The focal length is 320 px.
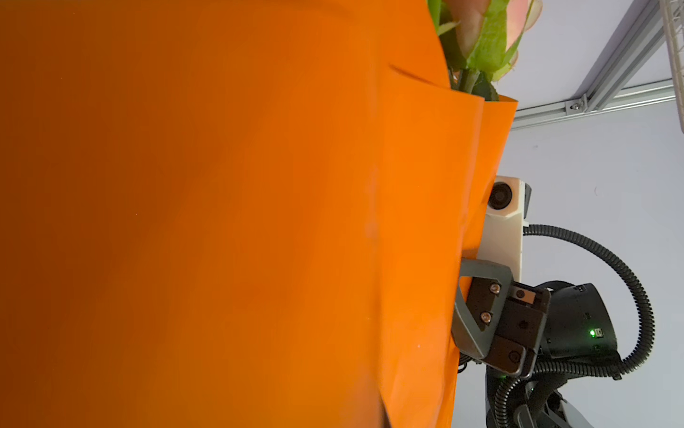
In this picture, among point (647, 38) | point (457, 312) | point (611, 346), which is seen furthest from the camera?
point (647, 38)

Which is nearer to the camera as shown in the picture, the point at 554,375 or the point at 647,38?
the point at 554,375

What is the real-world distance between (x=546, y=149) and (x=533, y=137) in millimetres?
37

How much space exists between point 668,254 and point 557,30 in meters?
0.469

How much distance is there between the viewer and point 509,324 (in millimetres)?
229

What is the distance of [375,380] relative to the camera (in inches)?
3.77

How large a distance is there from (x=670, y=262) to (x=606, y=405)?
0.932 feet

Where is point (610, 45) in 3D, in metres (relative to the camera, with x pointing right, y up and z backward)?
(0.385, 0.224, -0.434)

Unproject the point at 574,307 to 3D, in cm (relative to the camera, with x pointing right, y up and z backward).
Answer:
(20.0, -7.5, -26.1)

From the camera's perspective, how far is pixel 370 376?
0.097 metres

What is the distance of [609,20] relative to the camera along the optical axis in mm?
384

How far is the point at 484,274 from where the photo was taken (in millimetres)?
216

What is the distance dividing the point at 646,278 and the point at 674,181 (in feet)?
0.580

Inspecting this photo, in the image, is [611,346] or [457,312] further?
[611,346]

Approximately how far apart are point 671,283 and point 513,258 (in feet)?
1.891

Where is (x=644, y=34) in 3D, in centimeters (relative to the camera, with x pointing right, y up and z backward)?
(36.5, 20.1, -36.3)

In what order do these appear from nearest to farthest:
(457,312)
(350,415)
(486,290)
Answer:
(350,415) → (457,312) → (486,290)

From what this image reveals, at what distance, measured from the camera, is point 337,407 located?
0.082 m

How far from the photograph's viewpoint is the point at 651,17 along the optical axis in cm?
34.4

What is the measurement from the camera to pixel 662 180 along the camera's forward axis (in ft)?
1.864

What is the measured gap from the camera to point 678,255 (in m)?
0.553

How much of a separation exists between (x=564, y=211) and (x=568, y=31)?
14.08 inches
